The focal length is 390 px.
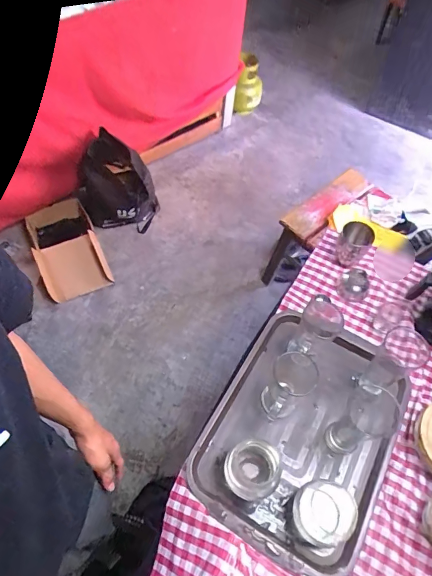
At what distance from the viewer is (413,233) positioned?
1245mm

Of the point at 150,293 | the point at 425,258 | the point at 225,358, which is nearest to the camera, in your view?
the point at 425,258

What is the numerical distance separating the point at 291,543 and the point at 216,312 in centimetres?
103.1

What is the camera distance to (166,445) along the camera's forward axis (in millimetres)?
1315

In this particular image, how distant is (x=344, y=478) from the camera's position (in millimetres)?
684

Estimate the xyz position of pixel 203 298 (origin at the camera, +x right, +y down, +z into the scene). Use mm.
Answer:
(-51, 43, 1653)

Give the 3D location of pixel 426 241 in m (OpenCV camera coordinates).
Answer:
(0.659, -0.147, 1.230)

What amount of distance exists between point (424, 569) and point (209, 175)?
174.9 cm

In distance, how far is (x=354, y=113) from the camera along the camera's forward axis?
213.4 centimetres

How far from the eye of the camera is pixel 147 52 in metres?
1.46

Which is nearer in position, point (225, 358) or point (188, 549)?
point (188, 549)

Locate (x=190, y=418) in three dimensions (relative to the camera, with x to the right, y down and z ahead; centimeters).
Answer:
(-8.7, 45.4, 136.1)

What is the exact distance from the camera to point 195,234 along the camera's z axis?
1853 millimetres

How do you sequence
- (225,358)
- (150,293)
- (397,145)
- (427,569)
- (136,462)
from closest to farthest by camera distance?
(427,569), (136,462), (225,358), (150,293), (397,145)

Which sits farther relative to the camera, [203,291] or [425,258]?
[203,291]

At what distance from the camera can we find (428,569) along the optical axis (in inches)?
23.76

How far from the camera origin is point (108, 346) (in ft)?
4.94

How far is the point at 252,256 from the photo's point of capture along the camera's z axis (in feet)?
5.84

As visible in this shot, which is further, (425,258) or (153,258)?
(153,258)

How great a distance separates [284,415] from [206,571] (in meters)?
0.28

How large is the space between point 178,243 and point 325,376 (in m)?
1.20

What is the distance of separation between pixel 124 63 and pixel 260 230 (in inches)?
34.31

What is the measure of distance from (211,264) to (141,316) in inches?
15.50
